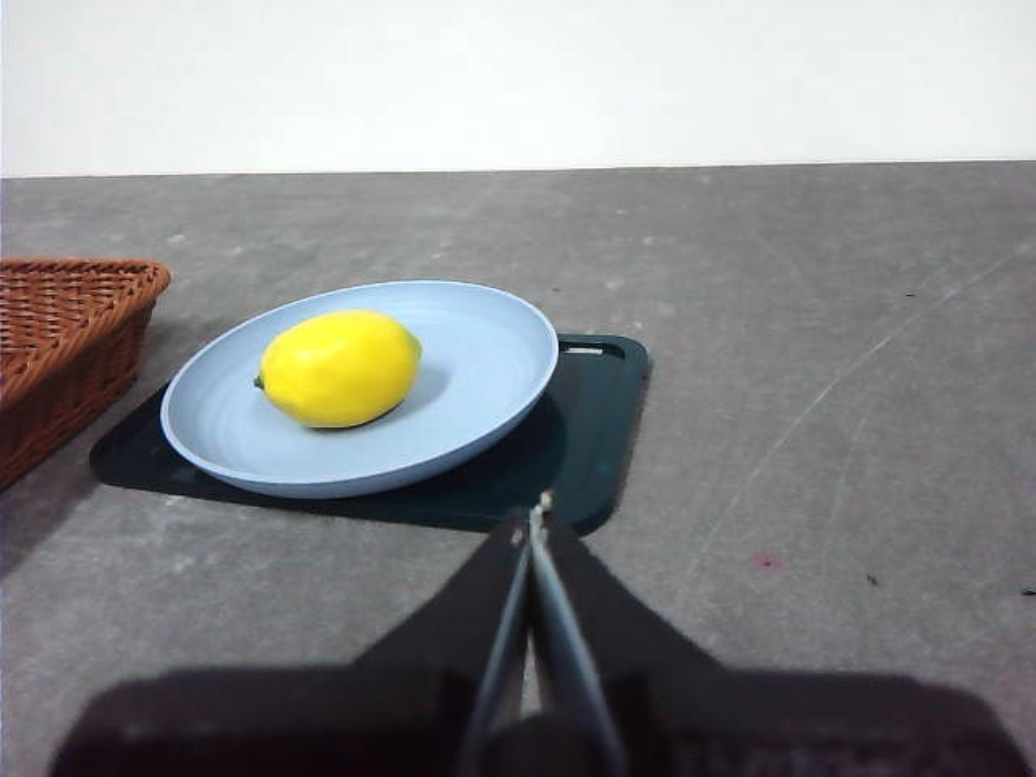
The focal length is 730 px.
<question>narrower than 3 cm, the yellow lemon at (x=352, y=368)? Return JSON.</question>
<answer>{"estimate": false}</answer>
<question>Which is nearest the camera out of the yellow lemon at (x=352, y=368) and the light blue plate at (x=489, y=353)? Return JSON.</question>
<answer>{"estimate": "yellow lemon"}</answer>
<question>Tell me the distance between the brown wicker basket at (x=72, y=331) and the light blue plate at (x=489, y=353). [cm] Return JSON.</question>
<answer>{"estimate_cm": 21.1}</answer>
